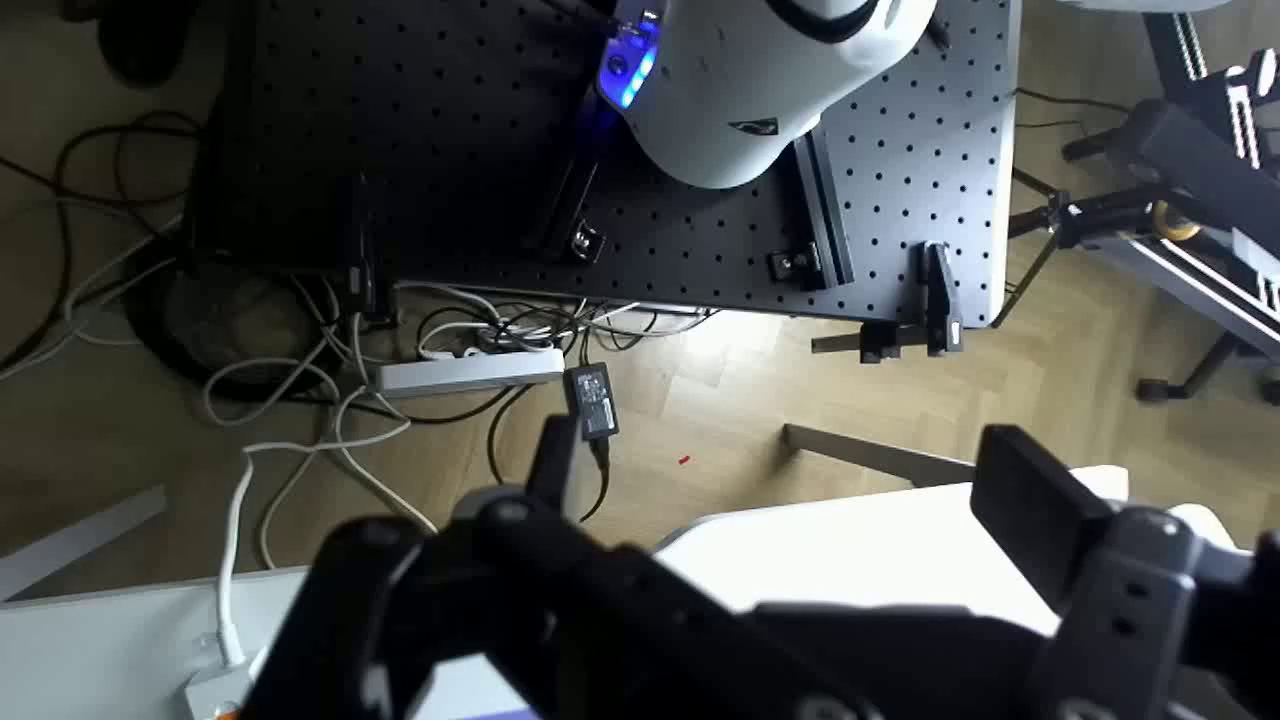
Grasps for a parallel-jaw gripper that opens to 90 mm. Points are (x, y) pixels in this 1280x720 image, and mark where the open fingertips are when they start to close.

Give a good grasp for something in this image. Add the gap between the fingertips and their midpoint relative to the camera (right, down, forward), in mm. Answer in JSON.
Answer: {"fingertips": [[323, 240], [387, 241]], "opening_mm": 45, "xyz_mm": [-214, -91, 546]}

